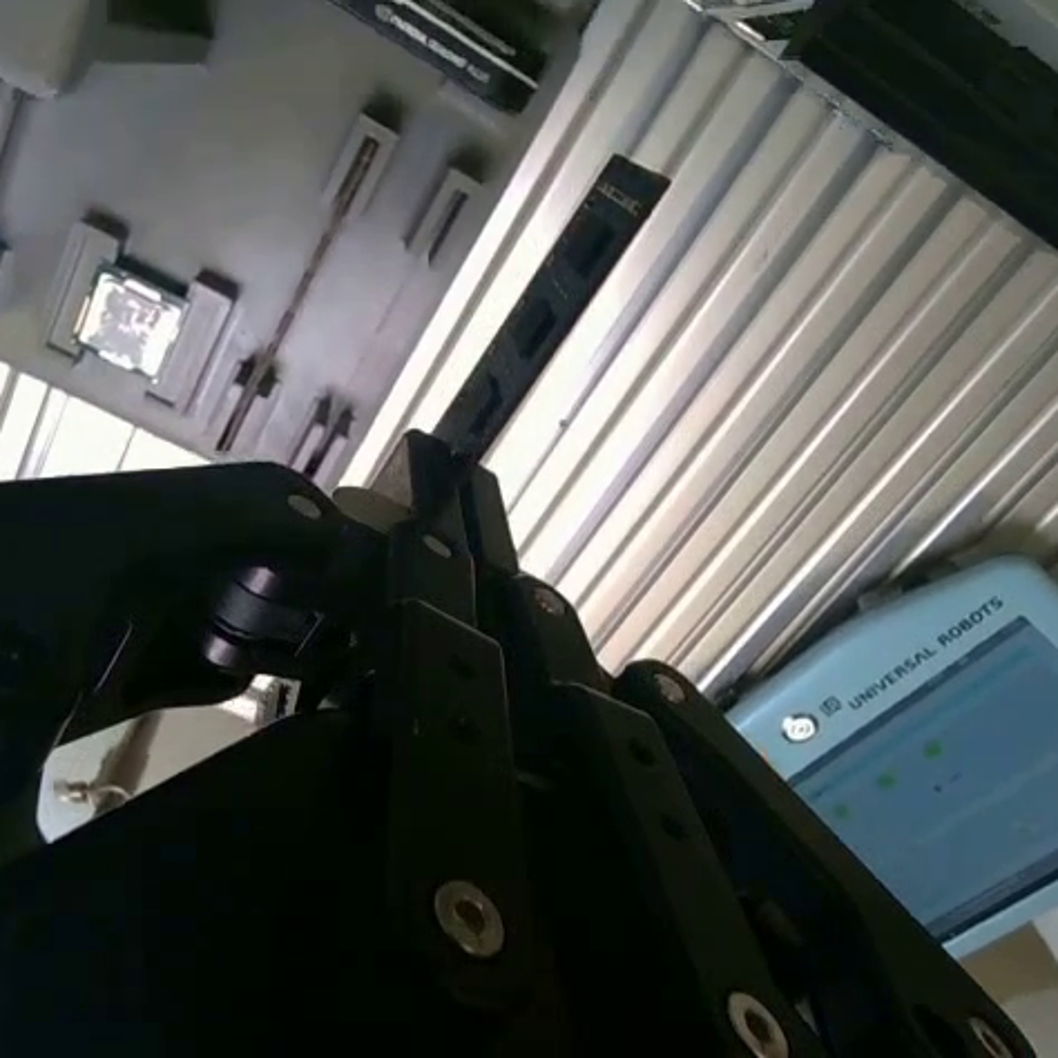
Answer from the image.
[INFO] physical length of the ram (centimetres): 5.3
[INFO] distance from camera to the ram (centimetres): 13.9
